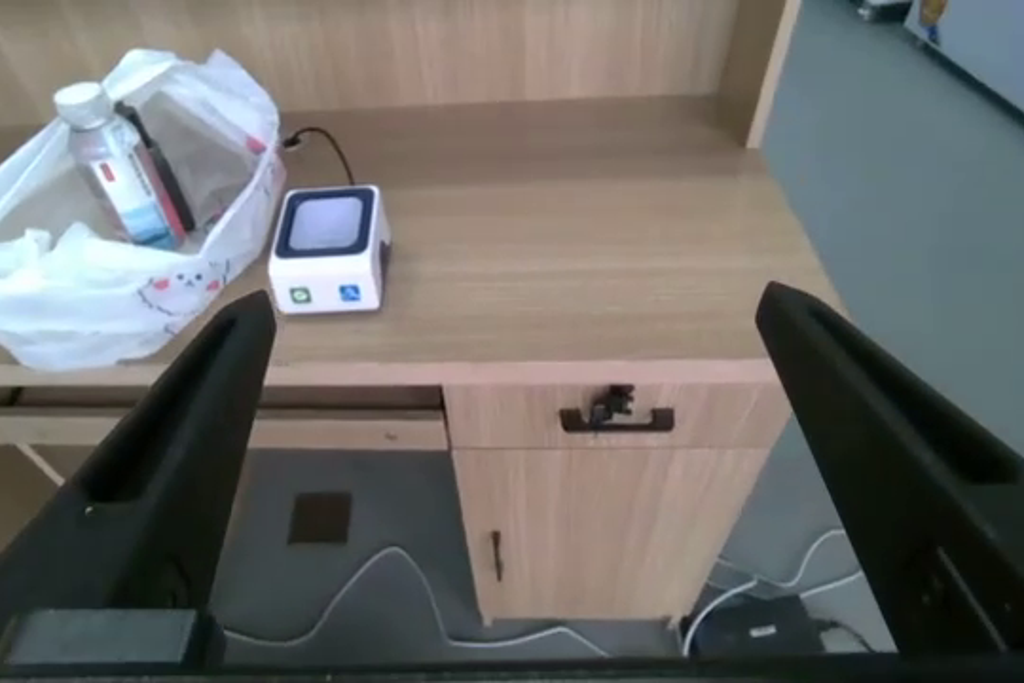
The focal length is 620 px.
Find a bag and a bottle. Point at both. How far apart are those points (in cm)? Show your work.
Bag: at (80, 300), depth ~ 51.3 cm
Bottle: at (107, 145), depth ~ 50.4 cm
Offset in the image plane ~ 13.0 cm
Depth offset = 51.3 - 50.4 = 0.9 cm
Straight-line distance = sqrt(offset in the image plane**2 + depth offset**2) = sqrt(13.0**2 + 0.9**2) = 13.0 cm
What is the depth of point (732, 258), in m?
0.596
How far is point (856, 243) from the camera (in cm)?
163.6
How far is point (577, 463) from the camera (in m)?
0.653
